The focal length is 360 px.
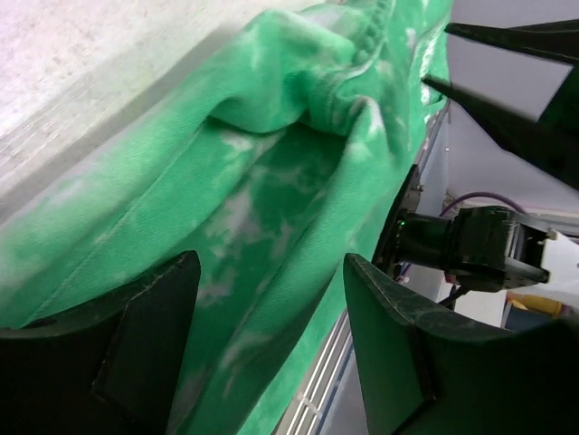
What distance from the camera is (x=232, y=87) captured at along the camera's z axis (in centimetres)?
13.2

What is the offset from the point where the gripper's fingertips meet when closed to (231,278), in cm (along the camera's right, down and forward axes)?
(-1.8, 1.0, 1.4)

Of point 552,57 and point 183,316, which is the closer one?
point 183,316

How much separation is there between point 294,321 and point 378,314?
0.168 feet

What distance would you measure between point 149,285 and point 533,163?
0.18 meters

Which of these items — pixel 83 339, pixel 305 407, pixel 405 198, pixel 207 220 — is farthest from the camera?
pixel 405 198

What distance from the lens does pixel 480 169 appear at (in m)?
0.66

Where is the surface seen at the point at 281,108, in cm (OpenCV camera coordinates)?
(0.0, -5.3, 16.8)

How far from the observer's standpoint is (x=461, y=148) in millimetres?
647

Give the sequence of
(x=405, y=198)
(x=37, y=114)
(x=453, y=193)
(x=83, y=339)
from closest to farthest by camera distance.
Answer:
(x=83, y=339)
(x=37, y=114)
(x=405, y=198)
(x=453, y=193)

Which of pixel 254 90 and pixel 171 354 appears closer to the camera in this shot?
pixel 171 354

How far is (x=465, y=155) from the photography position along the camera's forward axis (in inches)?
25.75

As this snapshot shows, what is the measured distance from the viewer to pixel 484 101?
0.18 m

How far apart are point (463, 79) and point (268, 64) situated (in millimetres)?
518

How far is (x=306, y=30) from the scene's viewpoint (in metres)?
0.16

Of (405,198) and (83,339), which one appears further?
(405,198)

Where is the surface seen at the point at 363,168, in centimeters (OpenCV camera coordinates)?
(3.5, -2.3, 15.5)

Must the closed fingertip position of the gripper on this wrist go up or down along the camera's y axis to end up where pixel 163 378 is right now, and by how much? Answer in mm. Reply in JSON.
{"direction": "down", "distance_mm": 32}

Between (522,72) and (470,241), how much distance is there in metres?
0.32

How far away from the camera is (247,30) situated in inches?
5.53

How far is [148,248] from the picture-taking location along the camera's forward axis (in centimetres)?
12.4

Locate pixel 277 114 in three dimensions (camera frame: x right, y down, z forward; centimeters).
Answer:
(-0.3, -5.0, 16.6)

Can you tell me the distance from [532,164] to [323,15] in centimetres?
13.2

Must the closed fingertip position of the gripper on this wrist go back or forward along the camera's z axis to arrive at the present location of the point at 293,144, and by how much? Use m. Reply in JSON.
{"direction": "forward", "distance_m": 0.040}

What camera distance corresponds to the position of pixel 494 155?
0.63m

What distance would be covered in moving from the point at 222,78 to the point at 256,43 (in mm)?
27

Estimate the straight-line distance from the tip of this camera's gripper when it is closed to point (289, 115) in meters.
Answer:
0.07
